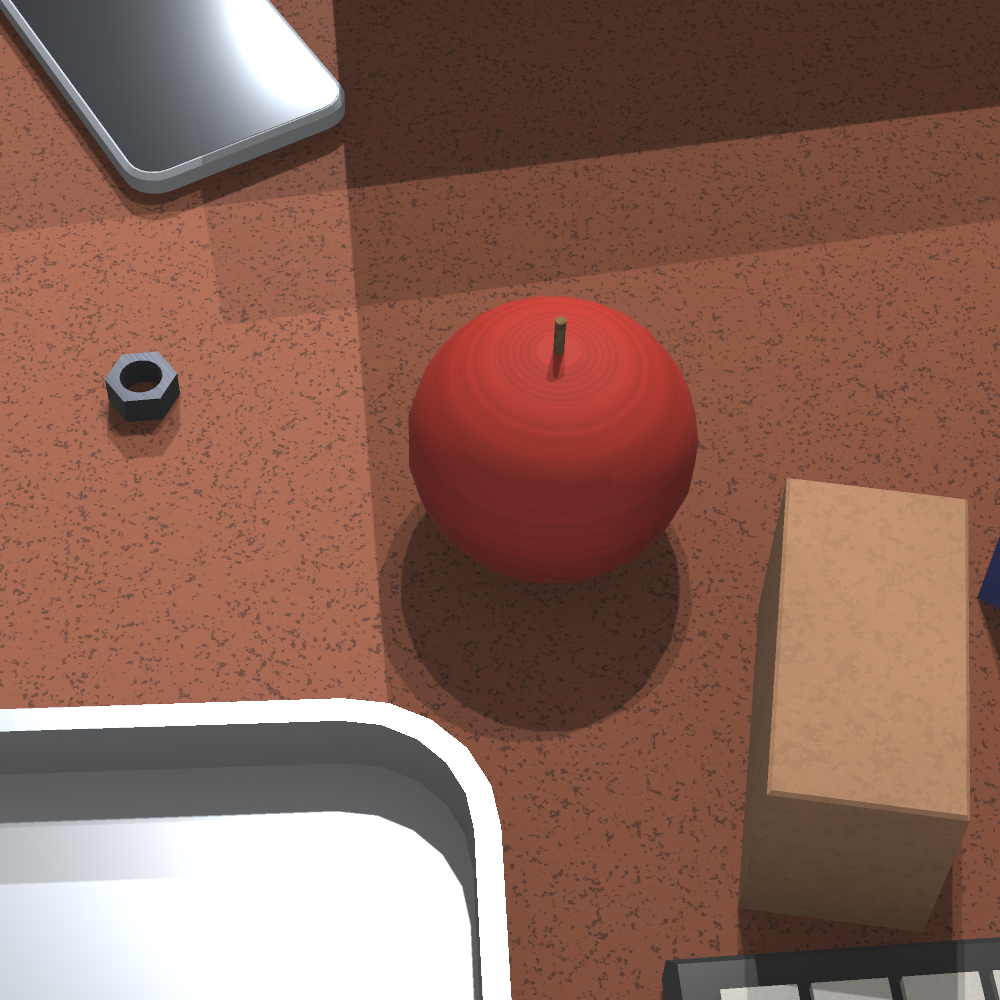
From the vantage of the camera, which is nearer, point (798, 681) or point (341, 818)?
point (798, 681)

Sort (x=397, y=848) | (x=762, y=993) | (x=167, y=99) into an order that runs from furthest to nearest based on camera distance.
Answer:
1. (x=167, y=99)
2. (x=397, y=848)
3. (x=762, y=993)

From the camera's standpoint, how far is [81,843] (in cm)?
45.4

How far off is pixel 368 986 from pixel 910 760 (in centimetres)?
12.3

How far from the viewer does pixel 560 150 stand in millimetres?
597

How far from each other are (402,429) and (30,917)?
0.522ft

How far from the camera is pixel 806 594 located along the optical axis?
440 millimetres

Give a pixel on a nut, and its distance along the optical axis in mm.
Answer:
(138, 373), 537 mm

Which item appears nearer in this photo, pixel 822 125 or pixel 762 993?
pixel 762 993

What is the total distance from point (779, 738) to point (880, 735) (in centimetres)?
2.1

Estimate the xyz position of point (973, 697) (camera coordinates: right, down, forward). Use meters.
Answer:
(0.112, 0.047, 0.487)

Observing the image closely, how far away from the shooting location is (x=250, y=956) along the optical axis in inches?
17.28

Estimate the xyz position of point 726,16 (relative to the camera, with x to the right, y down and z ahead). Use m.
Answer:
(0.070, -0.149, 0.636)

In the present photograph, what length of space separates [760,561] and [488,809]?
0.356ft

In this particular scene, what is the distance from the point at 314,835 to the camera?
45.7cm

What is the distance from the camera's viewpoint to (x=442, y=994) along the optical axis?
435 mm

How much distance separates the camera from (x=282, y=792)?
463mm

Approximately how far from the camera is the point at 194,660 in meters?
0.488
